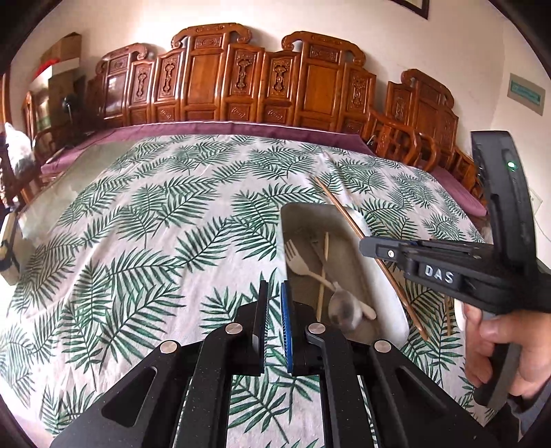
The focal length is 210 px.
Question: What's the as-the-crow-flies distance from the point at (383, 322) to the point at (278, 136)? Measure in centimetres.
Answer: Approximately 92.9 cm.

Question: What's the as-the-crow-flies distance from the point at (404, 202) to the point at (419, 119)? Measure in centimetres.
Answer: Approximately 116.1 cm.

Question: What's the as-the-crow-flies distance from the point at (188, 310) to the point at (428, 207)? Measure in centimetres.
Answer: Approximately 58.3 cm.

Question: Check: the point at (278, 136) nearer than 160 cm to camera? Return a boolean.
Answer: true

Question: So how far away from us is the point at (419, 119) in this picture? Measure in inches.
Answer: About 41.3 in.

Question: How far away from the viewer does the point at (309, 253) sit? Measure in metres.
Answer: Around 0.288 m.

